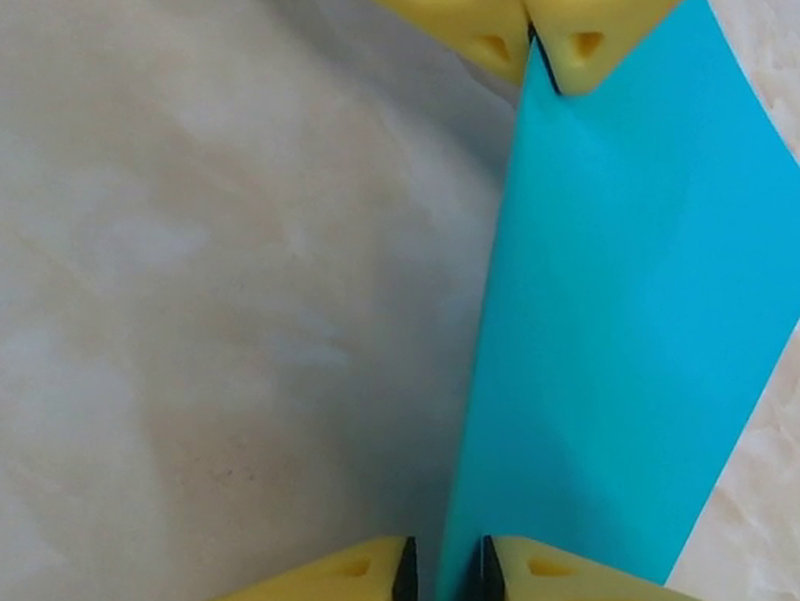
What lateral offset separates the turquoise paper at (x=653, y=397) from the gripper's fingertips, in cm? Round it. 4 right
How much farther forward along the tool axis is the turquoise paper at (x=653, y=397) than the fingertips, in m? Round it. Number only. 0.05
